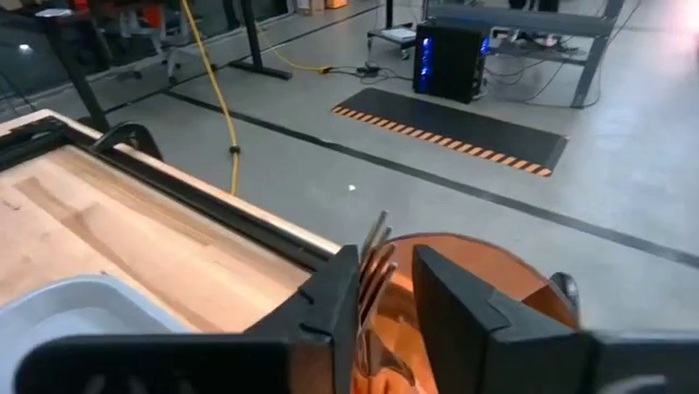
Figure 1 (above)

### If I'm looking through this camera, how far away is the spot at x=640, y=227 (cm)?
152 cm

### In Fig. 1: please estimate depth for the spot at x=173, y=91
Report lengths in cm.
285 cm

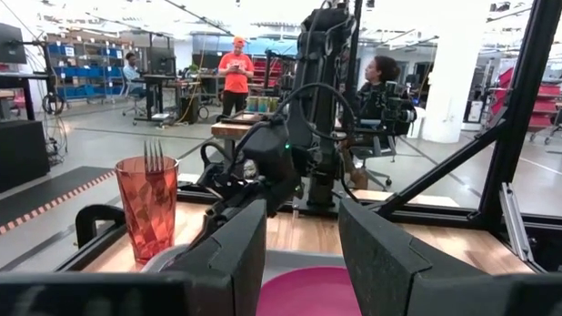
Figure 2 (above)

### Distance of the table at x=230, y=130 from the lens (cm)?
164 cm

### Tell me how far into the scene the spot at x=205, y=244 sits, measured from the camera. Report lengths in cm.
7 cm

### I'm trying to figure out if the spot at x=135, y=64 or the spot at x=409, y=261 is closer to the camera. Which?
the spot at x=409, y=261

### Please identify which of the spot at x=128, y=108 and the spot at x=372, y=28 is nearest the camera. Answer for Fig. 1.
the spot at x=128, y=108

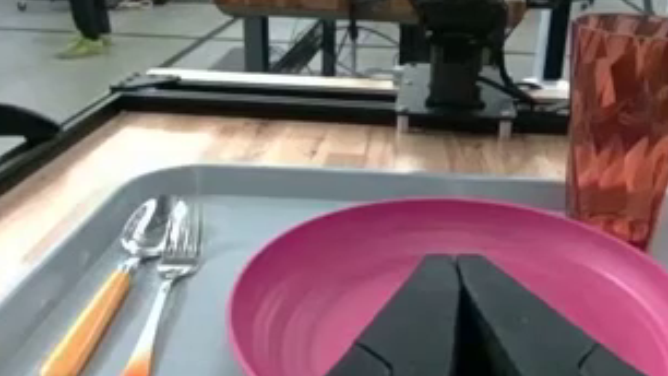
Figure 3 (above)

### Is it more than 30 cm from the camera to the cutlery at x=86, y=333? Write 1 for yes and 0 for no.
1

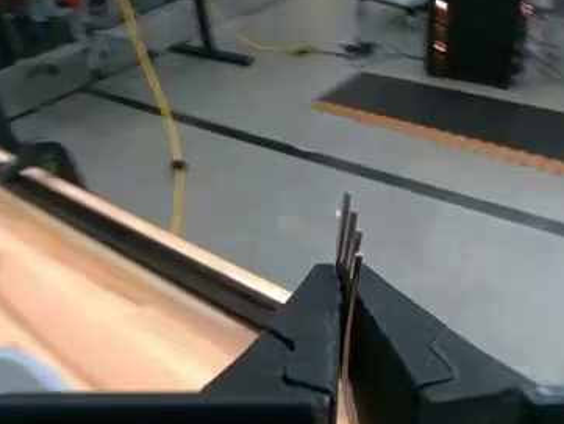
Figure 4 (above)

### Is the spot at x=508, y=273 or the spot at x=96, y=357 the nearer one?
the spot at x=96, y=357

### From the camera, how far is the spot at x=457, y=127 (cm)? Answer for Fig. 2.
461 cm

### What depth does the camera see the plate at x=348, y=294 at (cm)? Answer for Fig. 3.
43 cm

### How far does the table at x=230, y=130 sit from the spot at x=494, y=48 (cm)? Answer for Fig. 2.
540 cm

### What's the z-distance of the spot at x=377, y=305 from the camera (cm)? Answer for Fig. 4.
8 cm

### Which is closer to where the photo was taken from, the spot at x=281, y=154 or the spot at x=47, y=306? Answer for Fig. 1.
the spot at x=47, y=306

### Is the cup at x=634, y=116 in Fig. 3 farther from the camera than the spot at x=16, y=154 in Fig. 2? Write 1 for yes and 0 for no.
0

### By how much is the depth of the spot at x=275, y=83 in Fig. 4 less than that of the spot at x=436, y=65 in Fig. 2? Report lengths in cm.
171 cm

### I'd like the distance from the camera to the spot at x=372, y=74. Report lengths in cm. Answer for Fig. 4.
276 cm

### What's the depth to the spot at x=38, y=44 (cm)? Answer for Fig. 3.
440 cm

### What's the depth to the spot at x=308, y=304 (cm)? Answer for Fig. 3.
42 cm

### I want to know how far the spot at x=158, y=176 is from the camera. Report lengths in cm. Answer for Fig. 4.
216 cm

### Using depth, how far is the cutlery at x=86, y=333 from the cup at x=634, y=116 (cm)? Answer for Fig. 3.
36 cm

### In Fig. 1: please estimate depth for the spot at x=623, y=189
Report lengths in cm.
171 cm

